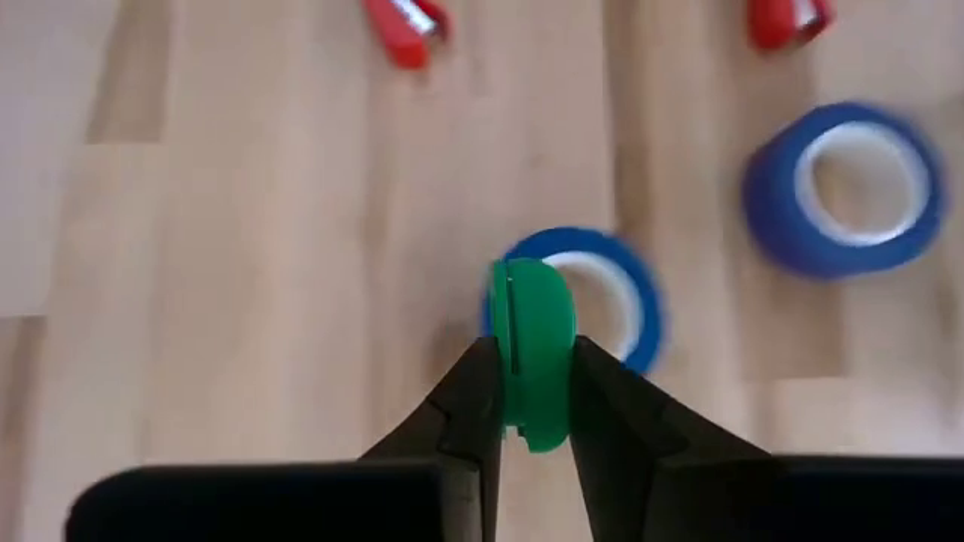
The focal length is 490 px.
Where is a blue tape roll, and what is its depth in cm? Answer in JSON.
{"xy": [821, 249], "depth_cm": 16.8}
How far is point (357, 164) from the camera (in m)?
0.194
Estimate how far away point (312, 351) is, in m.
0.183
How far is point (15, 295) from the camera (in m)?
0.185
